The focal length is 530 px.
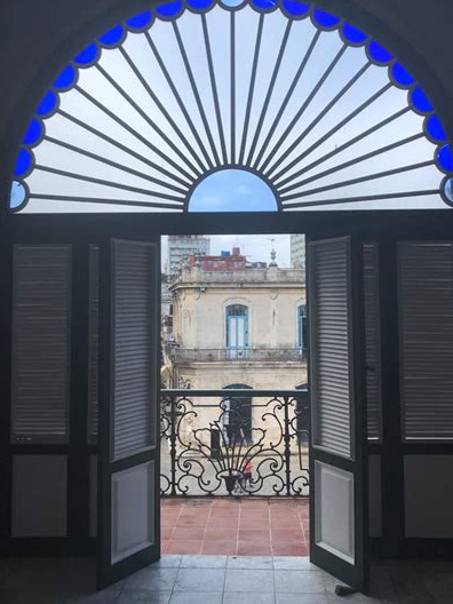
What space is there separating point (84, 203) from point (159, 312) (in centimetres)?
96

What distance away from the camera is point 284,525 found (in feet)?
13.8

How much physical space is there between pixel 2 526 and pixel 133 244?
6.91 feet

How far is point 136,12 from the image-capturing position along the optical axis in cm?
366

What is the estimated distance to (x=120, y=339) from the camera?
3.43m

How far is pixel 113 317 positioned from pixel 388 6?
109 inches

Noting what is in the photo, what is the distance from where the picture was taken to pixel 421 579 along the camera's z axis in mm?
3289

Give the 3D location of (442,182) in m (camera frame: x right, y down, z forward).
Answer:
(1.50, -0.83, 3.65)

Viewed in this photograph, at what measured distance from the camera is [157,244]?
11.9 ft

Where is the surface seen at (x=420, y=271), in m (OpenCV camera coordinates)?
(1.32, -0.21, 3.60)

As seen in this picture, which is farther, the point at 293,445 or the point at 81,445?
the point at 293,445

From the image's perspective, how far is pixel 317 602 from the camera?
120 inches

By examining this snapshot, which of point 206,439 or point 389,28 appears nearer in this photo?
point 389,28

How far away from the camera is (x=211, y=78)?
12.3 ft

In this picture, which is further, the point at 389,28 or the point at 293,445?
the point at 293,445

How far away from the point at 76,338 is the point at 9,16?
2251 millimetres

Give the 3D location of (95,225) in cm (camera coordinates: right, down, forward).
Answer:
(-91, -53, 373)

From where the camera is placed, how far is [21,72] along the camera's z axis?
142 inches

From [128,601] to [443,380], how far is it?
2379 mm

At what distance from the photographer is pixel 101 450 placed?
10.6ft

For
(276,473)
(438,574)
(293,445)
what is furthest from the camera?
(293,445)

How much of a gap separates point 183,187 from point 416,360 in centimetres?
201

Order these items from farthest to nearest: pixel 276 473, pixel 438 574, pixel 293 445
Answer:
pixel 293 445 → pixel 276 473 → pixel 438 574
